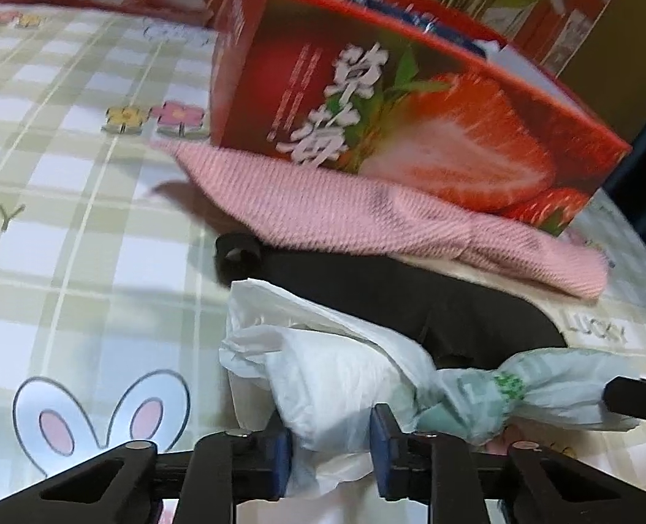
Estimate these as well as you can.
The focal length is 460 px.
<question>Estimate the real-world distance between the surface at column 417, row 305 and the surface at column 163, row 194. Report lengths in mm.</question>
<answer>Looks like 154mm.</answer>
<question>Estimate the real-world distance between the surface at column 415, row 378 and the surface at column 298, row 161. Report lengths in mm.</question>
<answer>Looks like 160mm.</answer>
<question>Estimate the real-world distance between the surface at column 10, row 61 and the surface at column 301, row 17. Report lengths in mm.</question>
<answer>Looks like 267mm.</answer>
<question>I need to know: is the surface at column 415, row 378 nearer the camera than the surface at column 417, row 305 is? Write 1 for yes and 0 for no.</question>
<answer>1</answer>
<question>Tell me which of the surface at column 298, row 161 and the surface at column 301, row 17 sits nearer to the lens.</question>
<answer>The surface at column 301, row 17 is closer to the camera.</answer>
